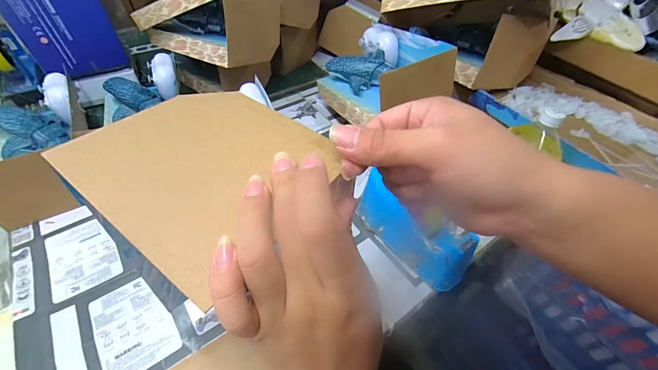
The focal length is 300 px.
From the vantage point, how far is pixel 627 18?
550 millimetres

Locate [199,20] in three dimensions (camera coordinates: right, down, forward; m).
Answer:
(-0.300, -0.380, 0.695)

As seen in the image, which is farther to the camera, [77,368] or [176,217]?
[77,368]

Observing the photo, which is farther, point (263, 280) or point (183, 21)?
point (183, 21)

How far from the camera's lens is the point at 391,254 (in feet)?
1.640

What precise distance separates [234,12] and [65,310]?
55.8cm

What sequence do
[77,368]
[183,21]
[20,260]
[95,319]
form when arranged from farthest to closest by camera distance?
[183,21], [20,260], [95,319], [77,368]

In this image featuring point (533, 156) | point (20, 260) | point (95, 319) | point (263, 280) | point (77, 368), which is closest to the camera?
point (263, 280)

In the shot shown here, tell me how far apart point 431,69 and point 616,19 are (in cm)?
37.2

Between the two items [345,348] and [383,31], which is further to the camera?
[383,31]

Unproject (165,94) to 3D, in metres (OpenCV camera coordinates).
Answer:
(-0.351, -0.195, 0.645)

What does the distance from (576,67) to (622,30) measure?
88 mm

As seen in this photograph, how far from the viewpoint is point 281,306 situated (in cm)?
14.7

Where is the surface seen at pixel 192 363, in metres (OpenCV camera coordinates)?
(-0.178, 0.233, 0.392)

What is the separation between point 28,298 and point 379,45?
28.83 inches

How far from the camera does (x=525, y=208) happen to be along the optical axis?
0.163 metres

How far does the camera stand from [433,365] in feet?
3.439

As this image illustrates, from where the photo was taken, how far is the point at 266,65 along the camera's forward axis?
2.545ft

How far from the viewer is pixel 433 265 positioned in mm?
439

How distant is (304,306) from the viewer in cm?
14.7

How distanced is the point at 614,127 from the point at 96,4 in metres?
1.061

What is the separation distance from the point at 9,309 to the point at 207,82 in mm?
570

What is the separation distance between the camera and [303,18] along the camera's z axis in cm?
77.8
